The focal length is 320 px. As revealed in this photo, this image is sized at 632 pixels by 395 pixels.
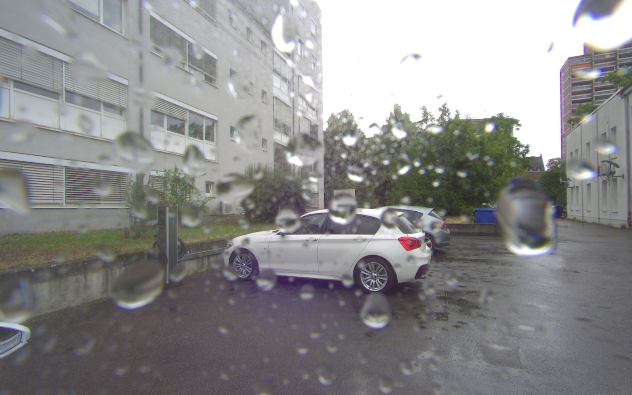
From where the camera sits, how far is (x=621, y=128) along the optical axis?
21.7 m

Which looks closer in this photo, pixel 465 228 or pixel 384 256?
pixel 384 256

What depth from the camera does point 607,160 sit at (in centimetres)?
2489

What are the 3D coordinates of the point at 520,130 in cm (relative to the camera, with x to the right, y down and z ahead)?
(3031, -1045, 4792)

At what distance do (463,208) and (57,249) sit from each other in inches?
858

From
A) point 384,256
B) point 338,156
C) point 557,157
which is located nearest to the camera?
point 384,256

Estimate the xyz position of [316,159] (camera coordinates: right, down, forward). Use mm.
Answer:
(-28, -3861, 29644)

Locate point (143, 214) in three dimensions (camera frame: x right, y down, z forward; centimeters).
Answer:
(-419, 26, 784)

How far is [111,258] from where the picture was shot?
5340 millimetres

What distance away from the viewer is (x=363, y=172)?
1631 inches

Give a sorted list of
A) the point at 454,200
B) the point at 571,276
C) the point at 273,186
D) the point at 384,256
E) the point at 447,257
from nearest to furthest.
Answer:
the point at 384,256 → the point at 571,276 → the point at 447,257 → the point at 273,186 → the point at 454,200

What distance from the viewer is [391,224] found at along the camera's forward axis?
5.63 metres

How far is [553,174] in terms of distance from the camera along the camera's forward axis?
77.2 metres

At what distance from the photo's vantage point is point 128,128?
39.0ft

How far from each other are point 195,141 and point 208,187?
2367 mm

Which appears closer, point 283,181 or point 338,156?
point 283,181

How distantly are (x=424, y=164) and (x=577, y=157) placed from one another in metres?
19.9

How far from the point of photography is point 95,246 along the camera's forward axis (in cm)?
623

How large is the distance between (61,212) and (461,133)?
22.4 meters

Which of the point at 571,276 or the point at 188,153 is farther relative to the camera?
the point at 188,153

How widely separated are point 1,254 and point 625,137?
1191 inches

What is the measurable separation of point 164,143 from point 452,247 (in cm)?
1211

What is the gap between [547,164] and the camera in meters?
79.8
